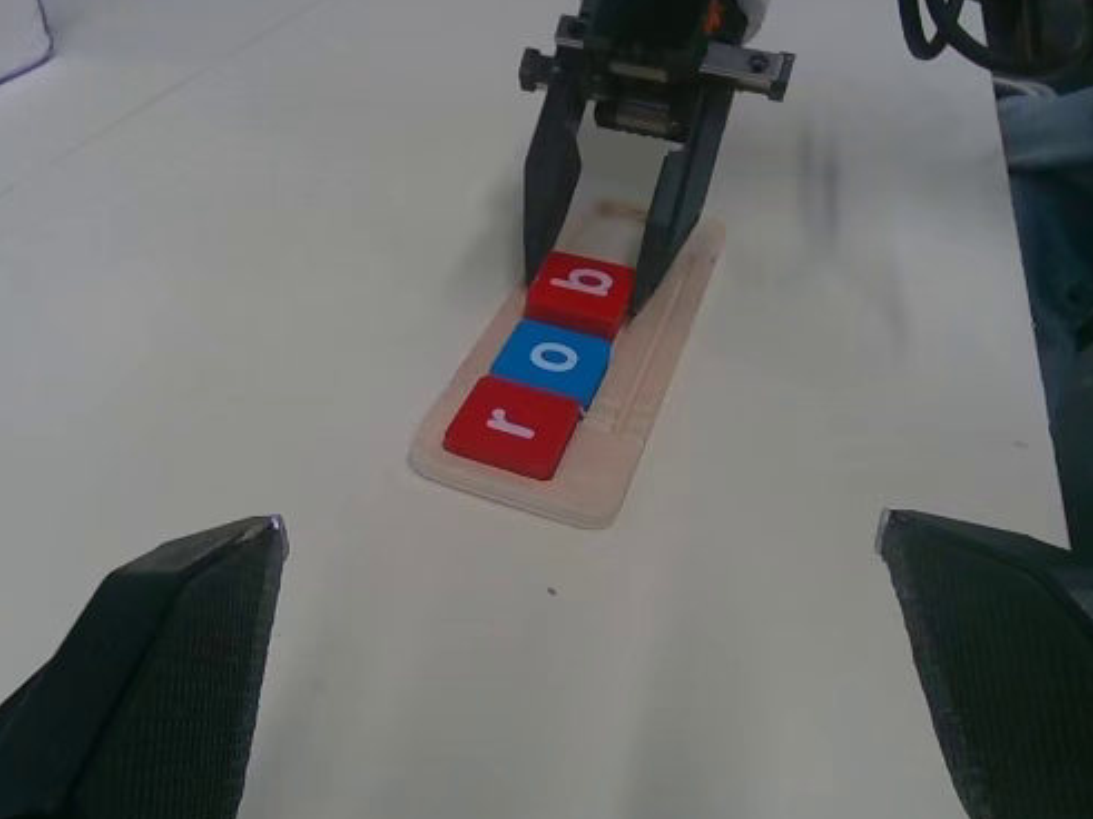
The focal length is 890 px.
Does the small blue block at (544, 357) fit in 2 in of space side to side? yep
